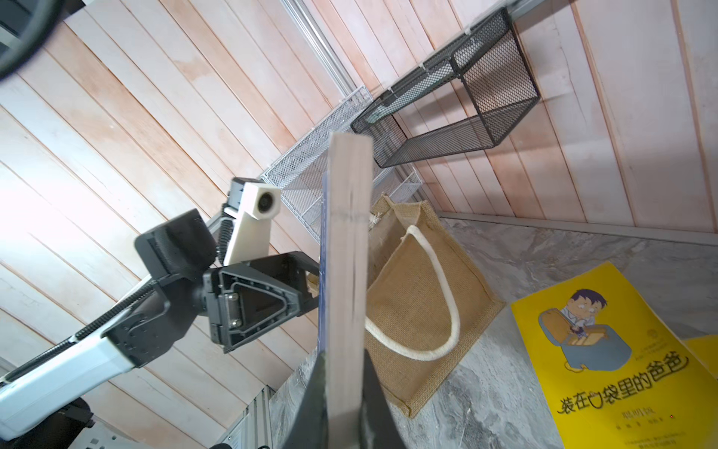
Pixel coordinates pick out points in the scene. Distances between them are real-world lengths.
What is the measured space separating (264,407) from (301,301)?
663 millimetres

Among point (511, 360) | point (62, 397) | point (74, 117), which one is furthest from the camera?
point (74, 117)

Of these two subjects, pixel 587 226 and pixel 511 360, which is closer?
pixel 511 360

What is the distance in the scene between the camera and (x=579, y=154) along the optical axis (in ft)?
1.391

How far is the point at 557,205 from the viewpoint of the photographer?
50.8 cm

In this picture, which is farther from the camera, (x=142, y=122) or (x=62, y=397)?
(x=142, y=122)

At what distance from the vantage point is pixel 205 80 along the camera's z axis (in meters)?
0.612

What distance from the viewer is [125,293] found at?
0.599 metres

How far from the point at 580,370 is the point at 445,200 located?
0.521 m

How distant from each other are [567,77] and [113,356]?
68.4 centimetres

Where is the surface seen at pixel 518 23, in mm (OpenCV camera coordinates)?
(260, -275, 375)

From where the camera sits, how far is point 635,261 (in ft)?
1.203

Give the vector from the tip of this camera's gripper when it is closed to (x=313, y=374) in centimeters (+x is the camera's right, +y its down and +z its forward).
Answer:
(-1.1, -0.6, -1.6)

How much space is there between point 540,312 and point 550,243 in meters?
0.156

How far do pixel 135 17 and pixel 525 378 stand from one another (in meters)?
0.978

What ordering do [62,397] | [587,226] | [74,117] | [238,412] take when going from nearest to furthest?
[62,397]
[587,226]
[74,117]
[238,412]

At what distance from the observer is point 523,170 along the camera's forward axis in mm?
520

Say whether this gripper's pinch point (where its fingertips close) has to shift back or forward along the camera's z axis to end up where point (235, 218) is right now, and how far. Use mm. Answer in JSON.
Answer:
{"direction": "forward", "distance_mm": 154}

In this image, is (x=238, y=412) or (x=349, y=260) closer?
(x=349, y=260)

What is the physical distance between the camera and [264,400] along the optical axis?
69.9 cm

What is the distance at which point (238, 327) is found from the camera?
0.211 meters

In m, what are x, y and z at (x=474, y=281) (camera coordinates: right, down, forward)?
(0.225, 0.098, 0.436)

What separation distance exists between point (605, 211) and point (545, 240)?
0.099m

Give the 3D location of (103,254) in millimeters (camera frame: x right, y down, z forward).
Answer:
(-557, 71, 578)

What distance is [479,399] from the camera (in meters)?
0.373

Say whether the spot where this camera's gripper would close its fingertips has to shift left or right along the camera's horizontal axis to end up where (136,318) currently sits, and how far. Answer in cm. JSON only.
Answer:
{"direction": "left", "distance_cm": 22.7}

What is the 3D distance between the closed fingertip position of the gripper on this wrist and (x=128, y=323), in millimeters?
299
